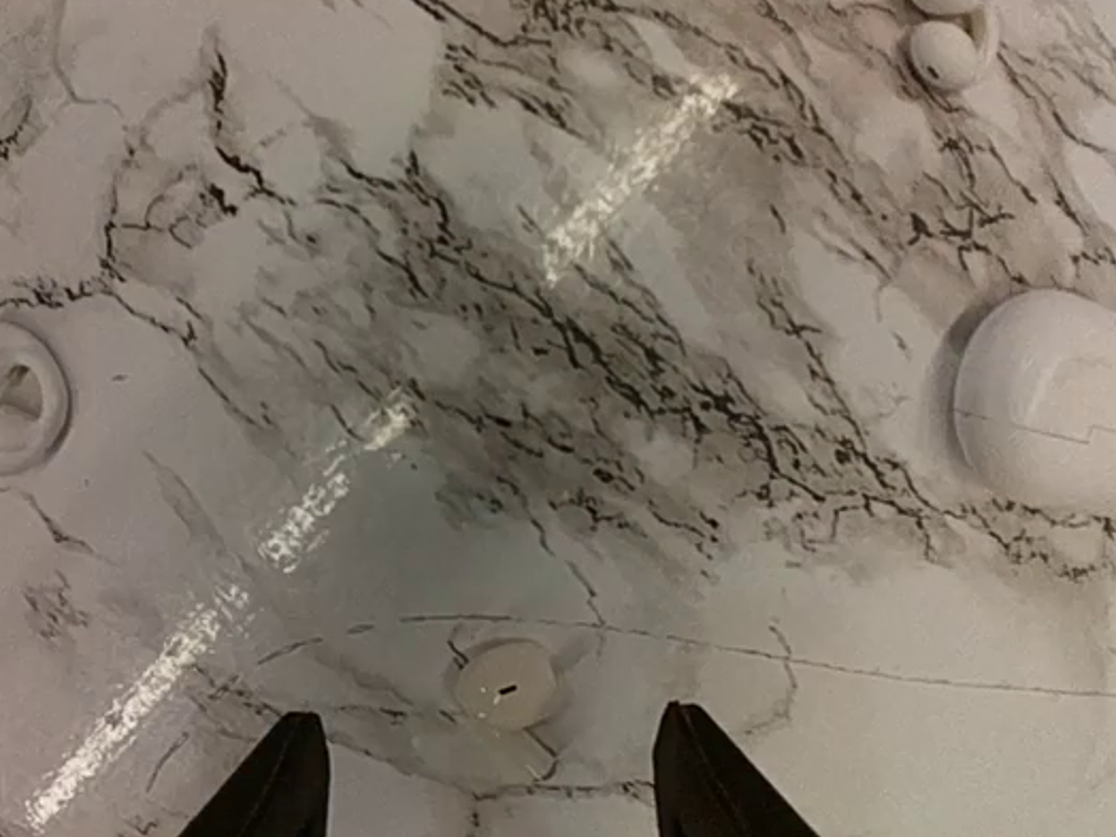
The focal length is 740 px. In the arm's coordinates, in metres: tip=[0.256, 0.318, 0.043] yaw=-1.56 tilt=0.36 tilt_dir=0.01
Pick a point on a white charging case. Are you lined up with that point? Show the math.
White charging case: at (1070, 390)
Spot straight below the gripper: (492, 646)
Error right in the picture ≈ 0.099 m
Error up in the picture ≈ 0.048 m
Picture right, in the arm's axes = (cos(yaw), sin(yaw)) = (cos(-1.56), sin(-1.56)) = (0.011, -1.000)
Picture up, in the arm's axes = (-sin(yaw), cos(yaw)) = (1.000, 0.011)
Move = error right × picture right + error up × picture up = 0.099 × (0.011, -1.000) + 0.048 × (1.000, 0.011) = (0.049, -0.098) m
Target = tip + move = (0.256, 0.318) + (0.049, -0.098) = (0.305, 0.220) m
Length of the move = √(0.049² + (-0.098)²) = 0.110 m
Lined up (within 0.02 m)? 0.110 ≥ 0.02, so no
